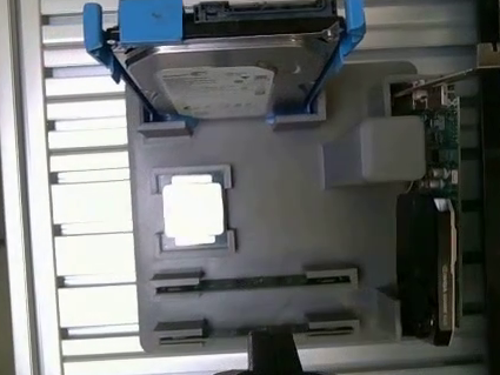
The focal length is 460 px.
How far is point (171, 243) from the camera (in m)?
0.34
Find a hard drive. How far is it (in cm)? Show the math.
Position in the image: (217, 60)
Endpoints: (100, 61), (346, 54)
Apparent size = √((346 - 100)² + (61 - 54)²) = 246 px
Real size ≈ 11.2 cm
Depth = focal length · real size / apparent size = 460 · 11.2 / 246 = 20.9 cm
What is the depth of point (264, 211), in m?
0.34
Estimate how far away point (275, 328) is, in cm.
34.4
